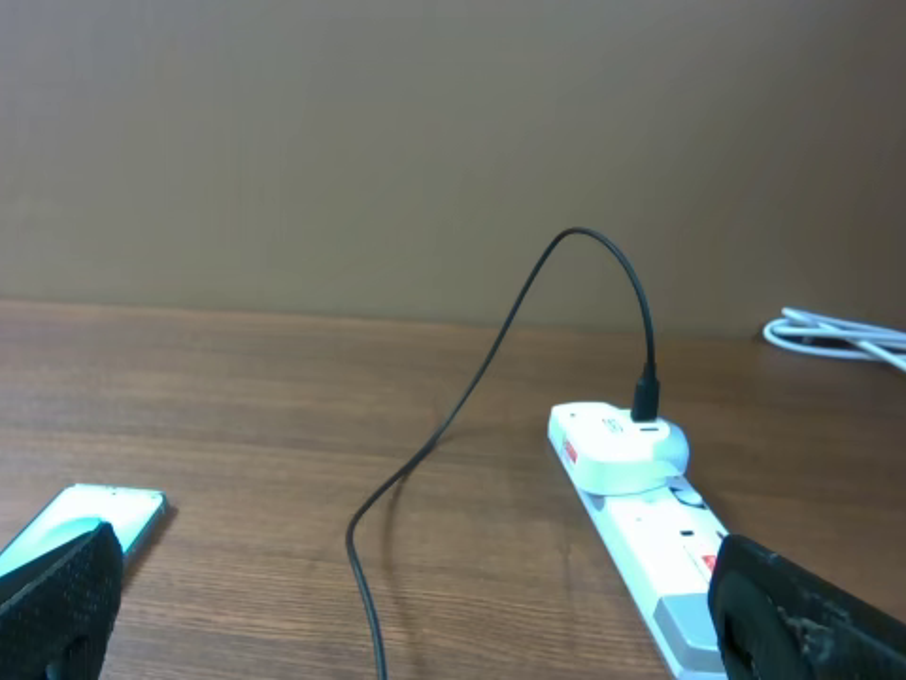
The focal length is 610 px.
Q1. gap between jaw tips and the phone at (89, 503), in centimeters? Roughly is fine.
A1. 34 centimetres

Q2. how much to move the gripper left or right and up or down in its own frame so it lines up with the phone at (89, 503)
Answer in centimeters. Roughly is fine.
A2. left 20 centimetres, down 17 centimetres

